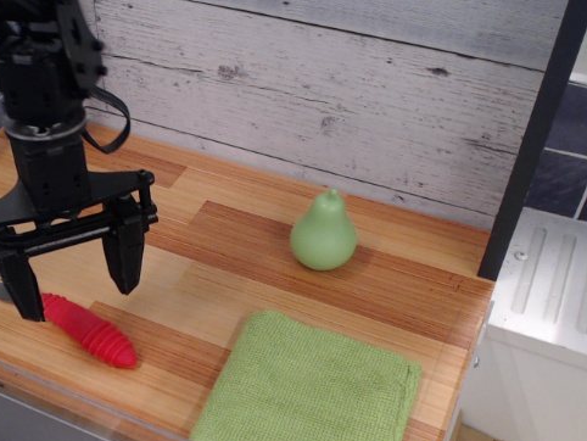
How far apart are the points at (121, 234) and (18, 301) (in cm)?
6.5
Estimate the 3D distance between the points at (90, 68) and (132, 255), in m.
0.104
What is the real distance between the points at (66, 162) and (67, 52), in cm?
5.7
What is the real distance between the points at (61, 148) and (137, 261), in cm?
8.2
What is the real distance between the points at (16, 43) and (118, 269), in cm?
13.8
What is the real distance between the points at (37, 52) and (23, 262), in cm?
10.7
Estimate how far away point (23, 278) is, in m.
0.387
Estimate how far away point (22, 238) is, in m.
0.388
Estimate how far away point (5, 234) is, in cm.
37.8
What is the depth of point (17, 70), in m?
0.329
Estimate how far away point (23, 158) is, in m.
0.361
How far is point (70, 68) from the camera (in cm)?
33.8
